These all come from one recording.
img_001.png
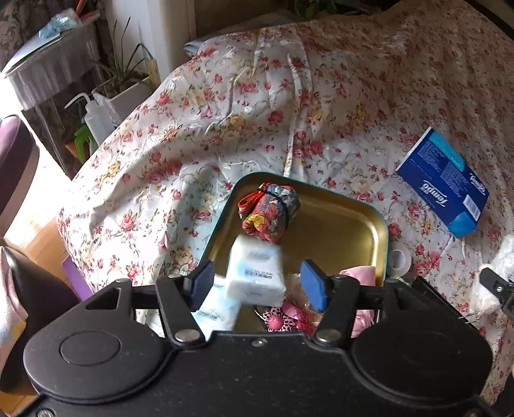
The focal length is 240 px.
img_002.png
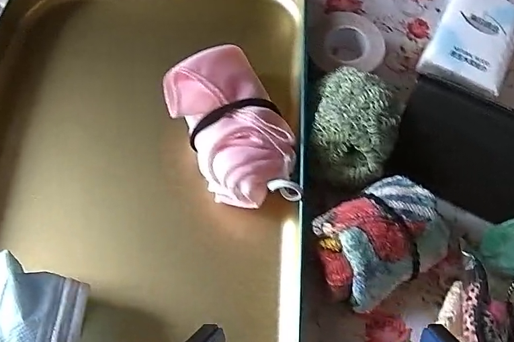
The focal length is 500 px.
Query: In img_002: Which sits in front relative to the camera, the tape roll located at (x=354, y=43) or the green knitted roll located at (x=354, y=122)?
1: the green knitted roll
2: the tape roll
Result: 1
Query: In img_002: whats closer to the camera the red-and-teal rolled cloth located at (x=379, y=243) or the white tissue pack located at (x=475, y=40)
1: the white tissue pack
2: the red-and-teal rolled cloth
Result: 2
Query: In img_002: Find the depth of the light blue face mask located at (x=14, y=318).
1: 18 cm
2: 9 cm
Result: 1
